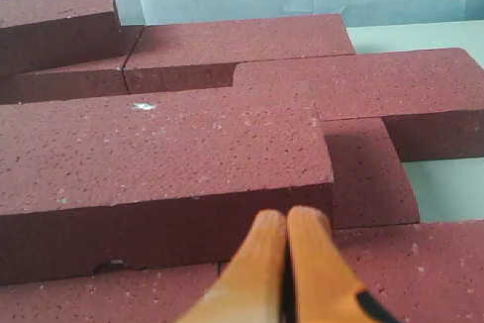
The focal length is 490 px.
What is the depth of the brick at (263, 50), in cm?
51.2
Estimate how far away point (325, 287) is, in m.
0.08
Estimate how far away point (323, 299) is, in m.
0.08
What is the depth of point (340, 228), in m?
0.30
